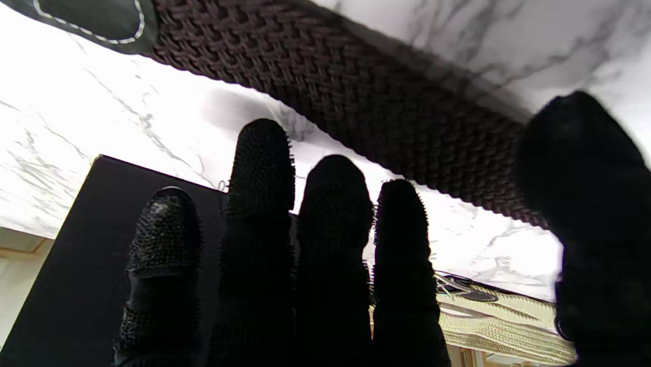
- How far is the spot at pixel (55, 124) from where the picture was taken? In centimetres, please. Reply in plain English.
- In this image, the depth of the spot at pixel (55, 124) is roughly 16.1 centimetres.
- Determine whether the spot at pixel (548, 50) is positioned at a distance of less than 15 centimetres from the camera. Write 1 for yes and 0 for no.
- 1
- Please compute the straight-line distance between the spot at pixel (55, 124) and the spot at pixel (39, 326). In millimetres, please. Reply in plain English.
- The real-world distance between the spot at pixel (55, 124) and the spot at pixel (39, 326) is approximately 94 millimetres.
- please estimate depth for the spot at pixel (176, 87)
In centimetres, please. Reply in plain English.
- The spot at pixel (176, 87) has a depth from the camera of 12.2 centimetres.
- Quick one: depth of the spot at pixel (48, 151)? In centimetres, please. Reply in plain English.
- In this image, the depth of the spot at pixel (48, 151) is roughly 19.0 centimetres.
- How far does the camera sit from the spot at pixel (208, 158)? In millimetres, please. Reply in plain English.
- The spot at pixel (208, 158) lies at roughly 168 millimetres from the camera.
